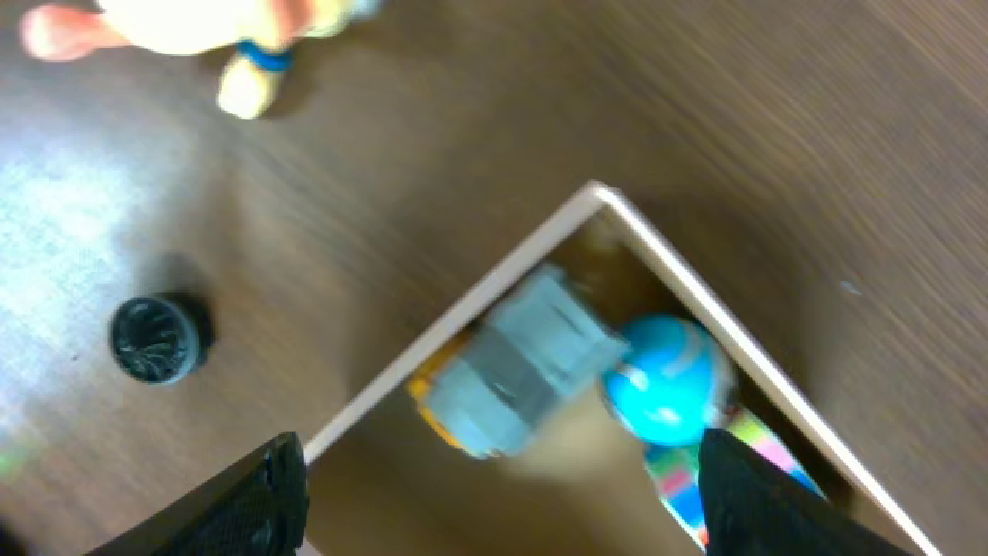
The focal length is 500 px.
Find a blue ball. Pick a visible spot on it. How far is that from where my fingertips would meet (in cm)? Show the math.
Where the fingertips would meet: pixel (488, 460), depth: about 9.5 cm
Blue ball: pixel (670, 385), depth: about 21.2 cm
Ahead = object depth - fingertip depth = 21.2 - 9.5 = 11.7 cm
Right of the fingertips: about 7.7 cm
Down from the fingertips: about 1.1 cm
Straight-line distance = sqrt(ahead^2 + right^2 + down^2) = sqrt(11.7^2 + 7.7^2 + 1.1^2) = 14.0 cm
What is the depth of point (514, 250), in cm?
26.6
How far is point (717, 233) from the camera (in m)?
0.257
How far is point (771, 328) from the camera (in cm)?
25.9
